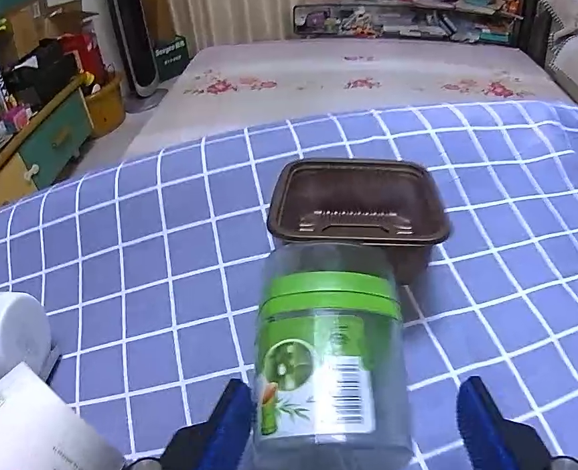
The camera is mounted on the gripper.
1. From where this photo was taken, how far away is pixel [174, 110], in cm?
Depth: 158.5 centimeters.
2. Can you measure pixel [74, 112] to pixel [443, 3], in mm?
My estimate is 1937 millimeters.
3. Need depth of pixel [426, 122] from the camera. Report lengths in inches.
Depth: 9.1 inches.
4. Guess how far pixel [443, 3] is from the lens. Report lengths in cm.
About 190.8 centimeters.
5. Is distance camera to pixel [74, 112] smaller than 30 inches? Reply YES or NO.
NO
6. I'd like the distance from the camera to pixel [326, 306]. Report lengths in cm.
Approximately 11.7 centimeters.
